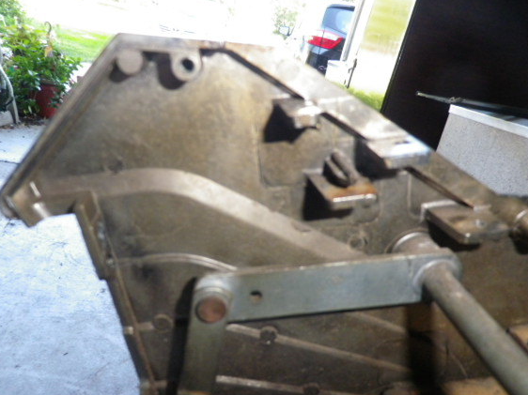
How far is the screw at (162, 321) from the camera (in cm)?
46.7
